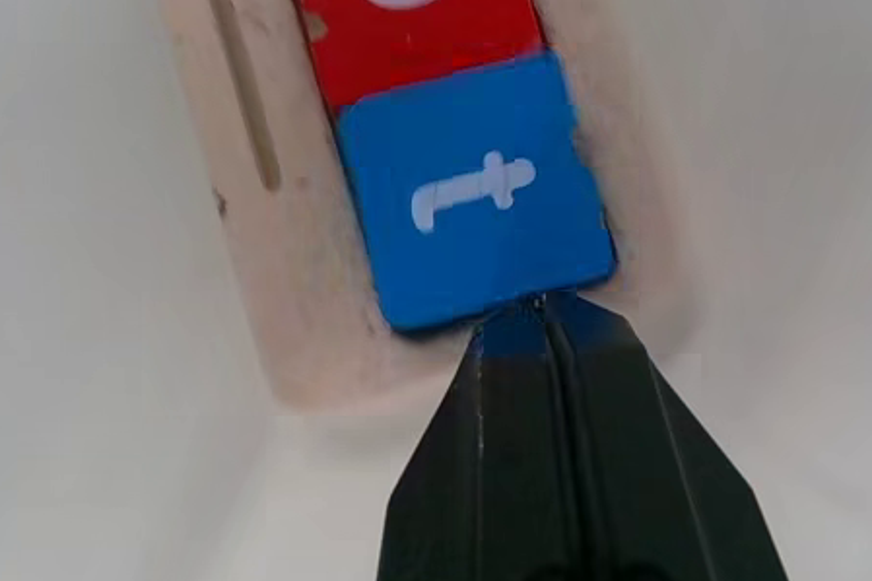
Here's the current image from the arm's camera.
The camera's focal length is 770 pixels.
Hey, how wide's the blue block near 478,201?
About 3.0 centimeters
